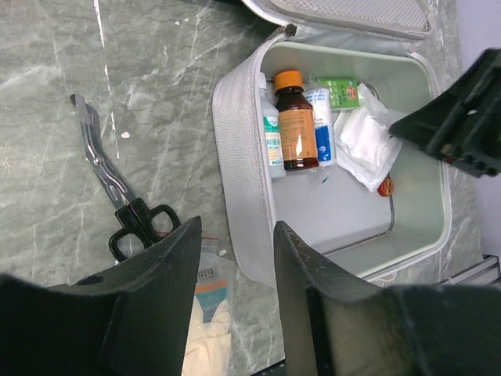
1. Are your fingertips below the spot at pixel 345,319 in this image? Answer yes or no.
No.
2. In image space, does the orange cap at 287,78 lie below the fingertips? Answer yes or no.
No.
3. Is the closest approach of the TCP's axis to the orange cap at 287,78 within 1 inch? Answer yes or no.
No.
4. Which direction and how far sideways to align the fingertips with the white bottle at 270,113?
Right 0.9 inches.
